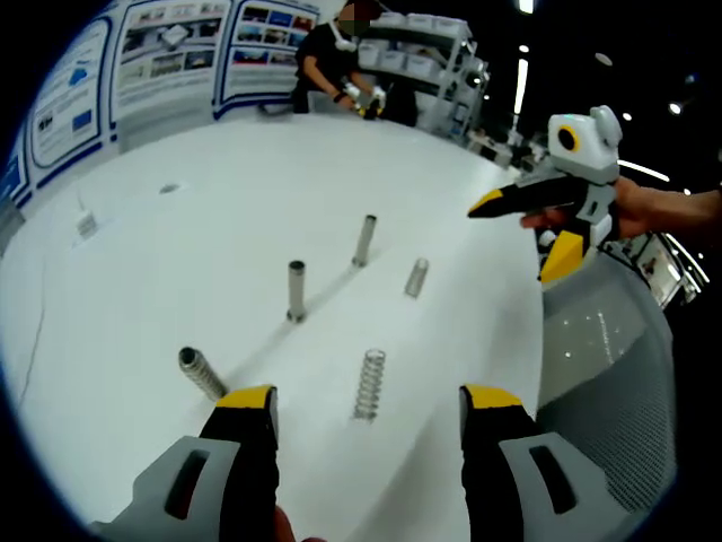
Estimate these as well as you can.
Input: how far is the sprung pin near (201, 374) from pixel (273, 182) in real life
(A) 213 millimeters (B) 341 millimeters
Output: (B)
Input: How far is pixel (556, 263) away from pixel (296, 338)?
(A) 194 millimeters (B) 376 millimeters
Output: (A)
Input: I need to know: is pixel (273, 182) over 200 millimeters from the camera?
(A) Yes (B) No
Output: (A)
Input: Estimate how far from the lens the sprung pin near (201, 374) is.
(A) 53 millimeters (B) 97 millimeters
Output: (B)
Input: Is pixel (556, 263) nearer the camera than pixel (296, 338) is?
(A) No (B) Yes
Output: (B)
